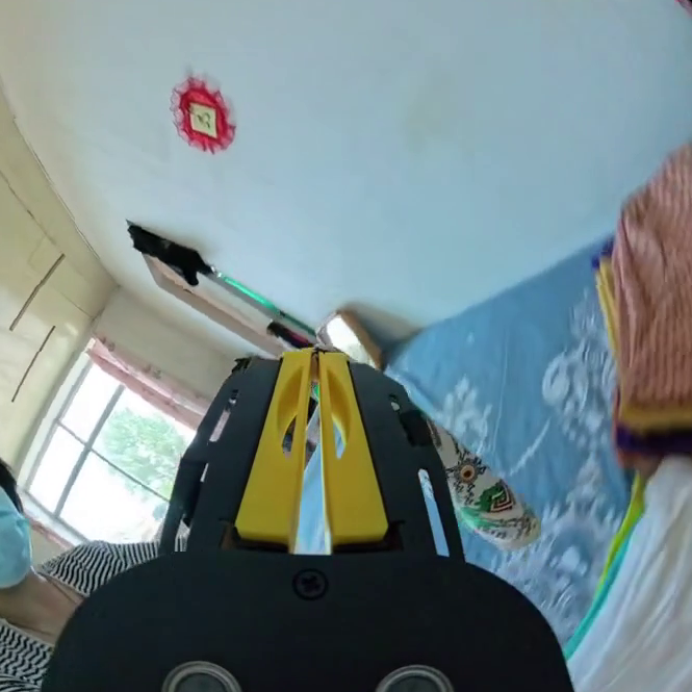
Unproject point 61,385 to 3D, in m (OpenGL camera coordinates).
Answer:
(-4.166, -0.540, -2.973)

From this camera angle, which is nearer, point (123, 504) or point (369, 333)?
point (369, 333)

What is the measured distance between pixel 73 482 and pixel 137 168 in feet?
15.20

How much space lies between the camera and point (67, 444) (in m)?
3.00

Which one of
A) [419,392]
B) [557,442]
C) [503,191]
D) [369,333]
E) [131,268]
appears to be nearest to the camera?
[557,442]

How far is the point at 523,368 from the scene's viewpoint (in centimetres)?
67.8

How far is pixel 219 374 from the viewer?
385.0 cm

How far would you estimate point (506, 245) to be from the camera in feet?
2.60

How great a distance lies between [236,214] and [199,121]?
499 mm

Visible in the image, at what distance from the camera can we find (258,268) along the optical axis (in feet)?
5.40

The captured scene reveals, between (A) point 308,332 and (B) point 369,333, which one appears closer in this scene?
(B) point 369,333

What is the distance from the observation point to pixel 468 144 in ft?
1.96

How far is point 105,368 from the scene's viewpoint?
131.37 inches

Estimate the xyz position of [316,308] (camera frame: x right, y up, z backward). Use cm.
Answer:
(-17.3, 22.5, -172.7)

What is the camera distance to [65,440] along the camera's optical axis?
3001 mm

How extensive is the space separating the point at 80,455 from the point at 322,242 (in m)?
4.78

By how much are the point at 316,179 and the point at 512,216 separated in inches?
24.96

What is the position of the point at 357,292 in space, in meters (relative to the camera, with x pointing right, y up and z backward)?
(0.056, 0.256, -1.396)

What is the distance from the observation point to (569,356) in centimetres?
56.6

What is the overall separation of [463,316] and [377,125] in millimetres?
733

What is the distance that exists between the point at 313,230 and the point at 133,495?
4500 mm

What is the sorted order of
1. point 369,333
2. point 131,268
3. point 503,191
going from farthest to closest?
1. point 131,268
2. point 369,333
3. point 503,191

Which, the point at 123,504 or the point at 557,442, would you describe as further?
the point at 123,504
